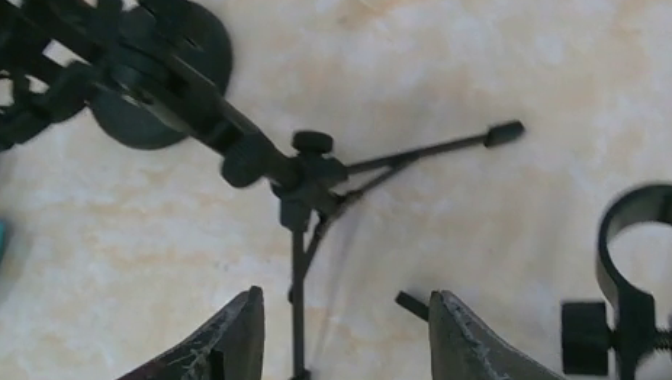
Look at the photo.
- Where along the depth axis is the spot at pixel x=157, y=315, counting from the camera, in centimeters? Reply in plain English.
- From the viewpoint of this photo, the spot at pixel x=157, y=315 is 39.6 cm away.
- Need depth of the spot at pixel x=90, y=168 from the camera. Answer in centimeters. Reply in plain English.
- The spot at pixel x=90, y=168 appears at a camera distance of 44.6 cm.
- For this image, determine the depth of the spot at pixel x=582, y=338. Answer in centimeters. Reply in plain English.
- In this image, the depth of the spot at pixel x=582, y=338 is roughly 14.5 cm.
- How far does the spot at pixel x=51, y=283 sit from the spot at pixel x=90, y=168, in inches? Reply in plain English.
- Measured point to point, the spot at pixel x=90, y=168 and the spot at pixel x=51, y=283 are 3.3 in apart.
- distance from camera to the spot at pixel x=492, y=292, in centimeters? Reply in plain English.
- Looking through the camera, the spot at pixel x=492, y=292 is about 33.1 cm away.
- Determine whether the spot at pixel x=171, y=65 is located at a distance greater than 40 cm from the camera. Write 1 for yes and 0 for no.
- 0
